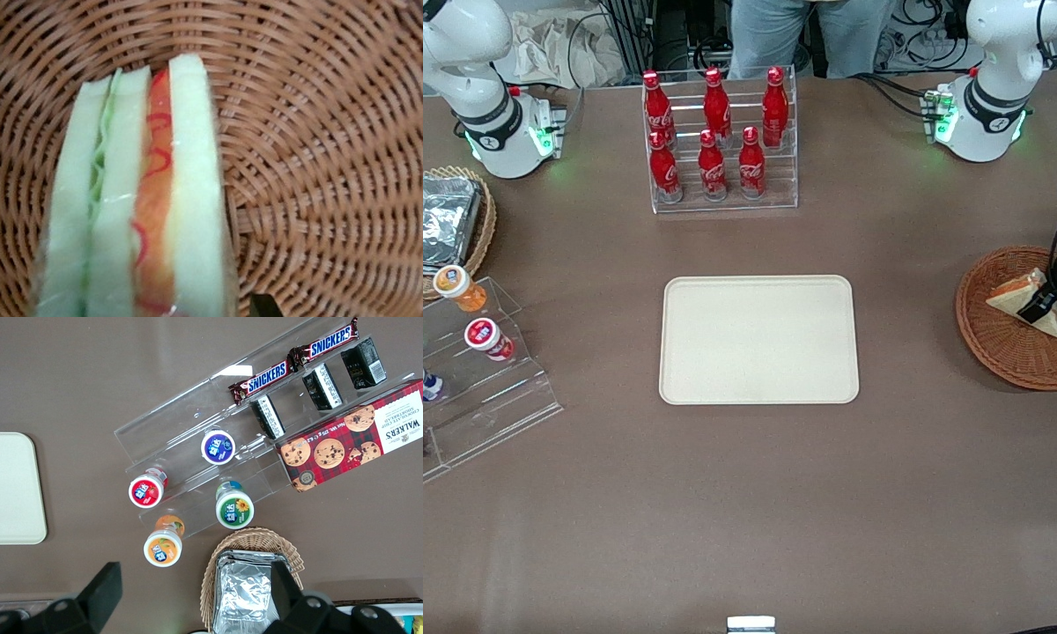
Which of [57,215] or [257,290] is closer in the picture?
[57,215]

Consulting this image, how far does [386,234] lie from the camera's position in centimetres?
19.1

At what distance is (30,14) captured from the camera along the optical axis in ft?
0.556

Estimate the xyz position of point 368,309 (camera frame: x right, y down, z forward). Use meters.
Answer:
(0.065, 0.063, 0.197)

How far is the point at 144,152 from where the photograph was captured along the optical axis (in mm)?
140

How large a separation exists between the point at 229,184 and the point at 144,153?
52mm

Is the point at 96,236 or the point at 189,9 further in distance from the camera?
the point at 189,9

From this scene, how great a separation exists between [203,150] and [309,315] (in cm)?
9.8

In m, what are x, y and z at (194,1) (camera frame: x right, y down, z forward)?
(-0.007, -0.059, 0.172)

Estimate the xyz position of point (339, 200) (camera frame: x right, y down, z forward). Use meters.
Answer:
(0.050, 0.016, 0.186)

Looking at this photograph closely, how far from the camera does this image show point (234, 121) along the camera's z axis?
0.589ft

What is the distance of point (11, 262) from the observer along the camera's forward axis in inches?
7.49

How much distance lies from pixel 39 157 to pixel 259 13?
0.102 metres

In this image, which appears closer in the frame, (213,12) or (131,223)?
(131,223)

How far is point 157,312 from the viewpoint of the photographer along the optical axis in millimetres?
117

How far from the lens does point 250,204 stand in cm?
18.4

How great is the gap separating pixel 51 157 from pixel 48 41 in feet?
0.147

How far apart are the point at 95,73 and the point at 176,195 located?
71 mm

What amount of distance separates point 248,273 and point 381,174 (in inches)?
2.60

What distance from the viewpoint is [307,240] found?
188mm

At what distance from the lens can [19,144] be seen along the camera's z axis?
0.179 m
